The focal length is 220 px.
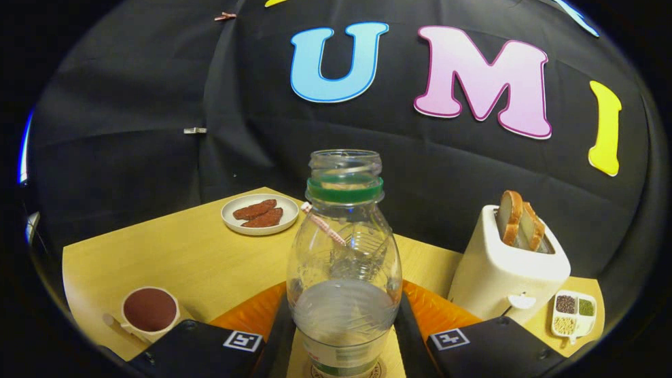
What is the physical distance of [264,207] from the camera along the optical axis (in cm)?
57.7

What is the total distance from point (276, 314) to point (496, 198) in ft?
1.679

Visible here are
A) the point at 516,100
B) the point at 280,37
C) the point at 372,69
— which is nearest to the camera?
the point at 516,100

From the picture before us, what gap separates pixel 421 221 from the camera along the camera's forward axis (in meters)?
0.534

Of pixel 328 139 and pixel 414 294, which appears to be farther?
pixel 328 139

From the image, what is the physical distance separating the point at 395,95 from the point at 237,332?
0.559 metres

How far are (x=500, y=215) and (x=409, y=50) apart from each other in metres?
0.473

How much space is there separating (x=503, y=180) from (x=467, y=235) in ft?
0.590

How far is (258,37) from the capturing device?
66.3 cm

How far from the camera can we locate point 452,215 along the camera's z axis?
19.04 inches

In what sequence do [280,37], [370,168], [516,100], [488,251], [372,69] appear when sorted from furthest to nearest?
[280,37] > [372,69] > [516,100] > [488,251] > [370,168]

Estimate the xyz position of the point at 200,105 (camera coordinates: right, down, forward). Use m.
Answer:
(-0.637, -0.449, 0.831)

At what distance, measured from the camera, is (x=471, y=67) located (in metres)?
0.361

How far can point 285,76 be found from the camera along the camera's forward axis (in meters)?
0.644

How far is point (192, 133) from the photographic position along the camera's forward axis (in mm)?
848

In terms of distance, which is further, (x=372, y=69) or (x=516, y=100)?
(x=372, y=69)

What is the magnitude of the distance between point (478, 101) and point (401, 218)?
1.272 feet

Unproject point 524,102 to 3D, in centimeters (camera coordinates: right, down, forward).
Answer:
(41.0, -22.1, 31.9)

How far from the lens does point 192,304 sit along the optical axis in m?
0.235

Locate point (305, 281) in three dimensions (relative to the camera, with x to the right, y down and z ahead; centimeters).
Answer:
(-1.4, 4.9, 9.3)

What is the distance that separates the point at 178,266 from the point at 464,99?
0.707 m

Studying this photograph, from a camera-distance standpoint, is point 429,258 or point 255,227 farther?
point 255,227

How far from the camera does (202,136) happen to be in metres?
0.885
